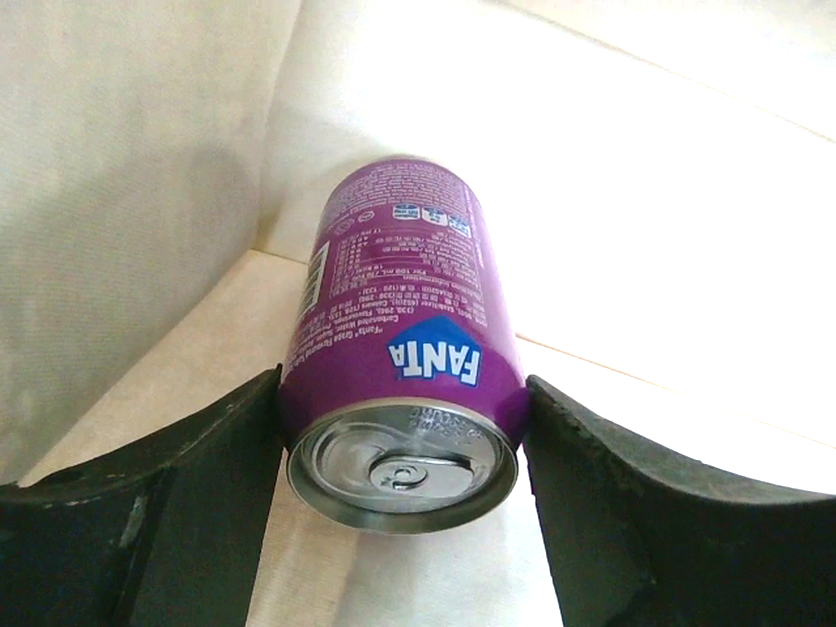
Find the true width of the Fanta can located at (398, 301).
About 5.7 centimetres
